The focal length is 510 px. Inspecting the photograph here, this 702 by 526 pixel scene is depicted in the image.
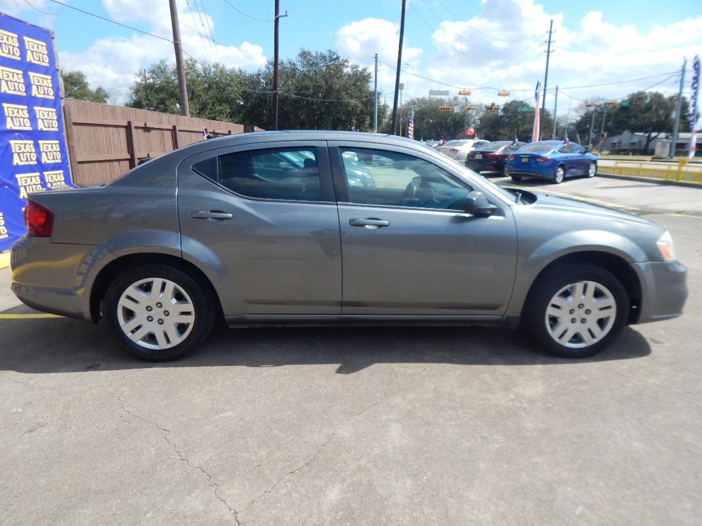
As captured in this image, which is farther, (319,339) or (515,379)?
(319,339)

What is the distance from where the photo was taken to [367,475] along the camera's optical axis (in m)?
2.49

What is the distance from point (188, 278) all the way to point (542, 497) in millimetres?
2582

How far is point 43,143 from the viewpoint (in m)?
8.00

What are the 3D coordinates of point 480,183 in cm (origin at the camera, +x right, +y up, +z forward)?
(96, 59, 377)

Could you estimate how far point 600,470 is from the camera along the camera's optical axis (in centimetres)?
253

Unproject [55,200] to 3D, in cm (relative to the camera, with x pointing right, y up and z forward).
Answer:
(-209, 44, 360)

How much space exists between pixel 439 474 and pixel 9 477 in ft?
6.90

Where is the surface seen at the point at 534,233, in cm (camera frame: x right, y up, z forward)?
(131, 21, 363)

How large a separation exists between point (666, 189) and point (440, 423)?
16.3 meters

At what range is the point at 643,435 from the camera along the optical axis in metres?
2.82

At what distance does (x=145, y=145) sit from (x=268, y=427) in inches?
469

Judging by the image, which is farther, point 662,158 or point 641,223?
point 662,158

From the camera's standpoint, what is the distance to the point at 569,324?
3.75m

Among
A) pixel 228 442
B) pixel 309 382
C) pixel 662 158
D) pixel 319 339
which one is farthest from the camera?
pixel 662 158

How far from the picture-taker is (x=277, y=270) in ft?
11.8

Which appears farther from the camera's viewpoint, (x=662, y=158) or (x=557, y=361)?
(x=662, y=158)

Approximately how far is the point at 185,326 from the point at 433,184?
2.10 m

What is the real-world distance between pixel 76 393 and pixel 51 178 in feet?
20.3

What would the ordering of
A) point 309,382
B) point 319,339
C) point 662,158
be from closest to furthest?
point 309,382
point 319,339
point 662,158

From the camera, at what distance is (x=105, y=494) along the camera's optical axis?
2355 millimetres

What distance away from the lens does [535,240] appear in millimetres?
3627

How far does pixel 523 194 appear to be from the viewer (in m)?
4.49
